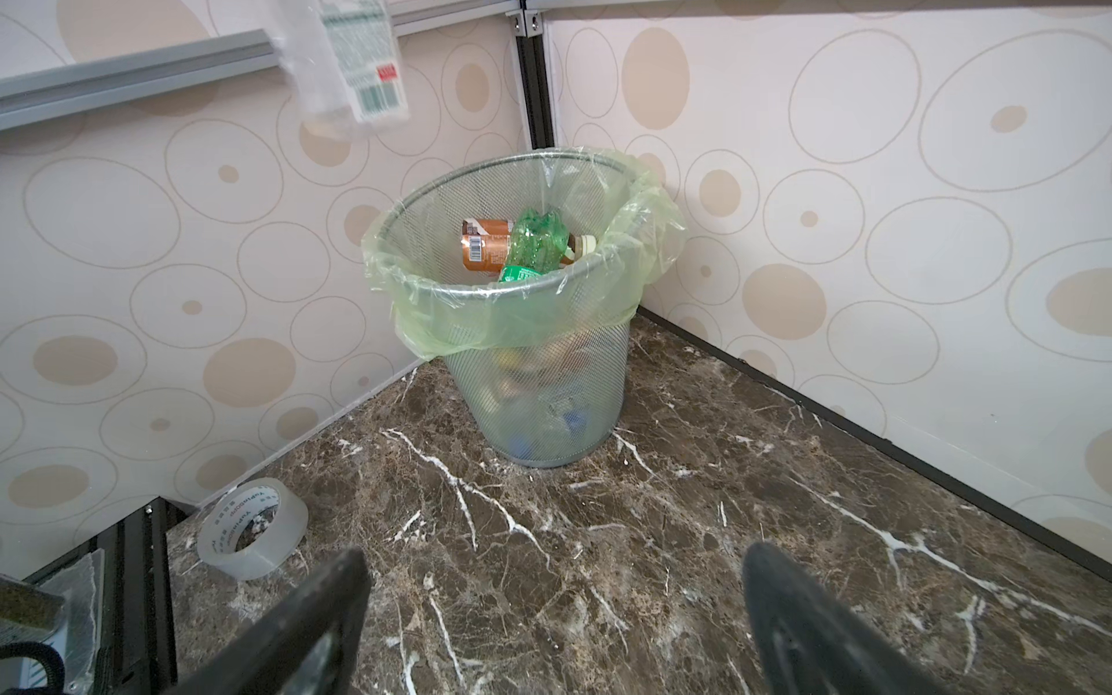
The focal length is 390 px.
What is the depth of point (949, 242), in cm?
36.2
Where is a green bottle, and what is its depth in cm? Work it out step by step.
Pixel: (538, 237)
Edge pixels: (509, 241), (563, 255)
Size in the image = sqrt((563 - 509)**2 + (255 - 241)**2) = 56 px
Actual size ~ 6.5 cm
Depth = focal length * actual size / size in the image = 390 * 6.5 / 56 = 45.3 cm
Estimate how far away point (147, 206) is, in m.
0.412
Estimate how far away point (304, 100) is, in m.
0.461
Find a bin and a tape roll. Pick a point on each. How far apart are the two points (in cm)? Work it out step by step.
Bin: at (530, 341), depth ~ 33.1 cm
Tape roll: at (249, 500), depth ~ 47.9 cm
Difference in the image plane ~ 40.0 cm
Depth difference = 47.9 - 33.1 = 14.8 cm
Distance = sqrt(difference in the image plane**2 + depth difference**2) = sqrt(40.0**2 + 14.8**2) = 42.7 cm
